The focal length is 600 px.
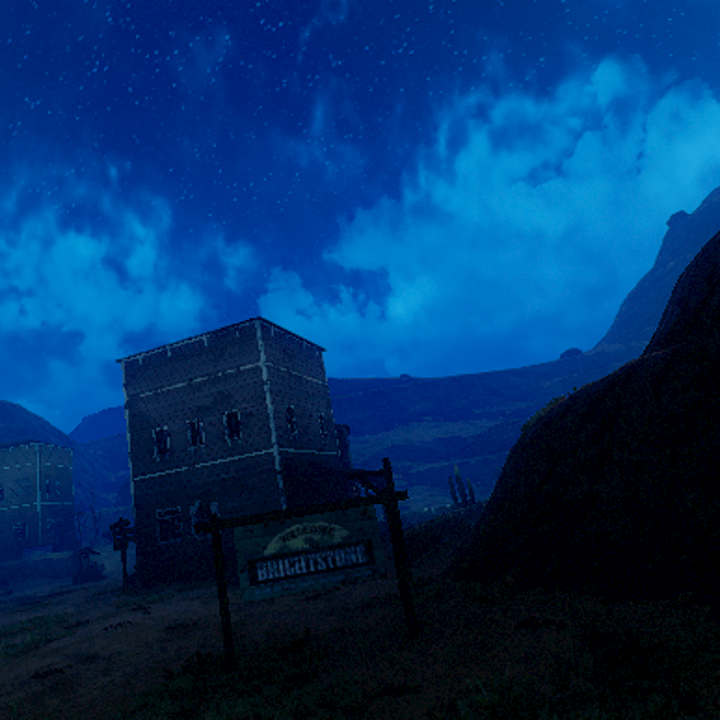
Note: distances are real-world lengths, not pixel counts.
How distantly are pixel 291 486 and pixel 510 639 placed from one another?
63.0ft

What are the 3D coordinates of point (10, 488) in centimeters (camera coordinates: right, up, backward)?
(-3565, -1308, -5689)

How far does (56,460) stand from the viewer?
203 ft

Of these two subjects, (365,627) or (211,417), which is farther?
(211,417)

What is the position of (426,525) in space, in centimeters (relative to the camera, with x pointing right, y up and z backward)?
(211, -567, -2110)

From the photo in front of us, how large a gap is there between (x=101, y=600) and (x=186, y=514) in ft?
16.5

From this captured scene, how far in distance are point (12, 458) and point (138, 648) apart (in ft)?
182

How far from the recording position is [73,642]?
13.8m

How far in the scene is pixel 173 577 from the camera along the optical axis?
26.8 meters

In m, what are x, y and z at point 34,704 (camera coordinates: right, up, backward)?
(-4.94, -5.19, -8.62)

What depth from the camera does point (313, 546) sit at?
31.7 feet

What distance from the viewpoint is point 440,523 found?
24.1 meters

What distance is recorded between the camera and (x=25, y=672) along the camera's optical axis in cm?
1099

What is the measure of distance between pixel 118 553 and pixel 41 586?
935 cm

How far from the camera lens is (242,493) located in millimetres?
26271

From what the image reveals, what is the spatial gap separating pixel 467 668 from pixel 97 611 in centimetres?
1719

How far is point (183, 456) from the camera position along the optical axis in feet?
90.4

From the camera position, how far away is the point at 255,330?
27.5 m

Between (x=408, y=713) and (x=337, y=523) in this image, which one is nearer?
(x=408, y=713)

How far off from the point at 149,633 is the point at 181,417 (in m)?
15.4

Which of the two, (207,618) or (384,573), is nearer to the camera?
(384,573)

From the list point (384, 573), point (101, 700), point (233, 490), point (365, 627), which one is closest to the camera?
point (101, 700)

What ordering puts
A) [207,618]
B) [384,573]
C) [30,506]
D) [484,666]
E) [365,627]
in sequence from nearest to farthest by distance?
[484,666], [384,573], [365,627], [207,618], [30,506]
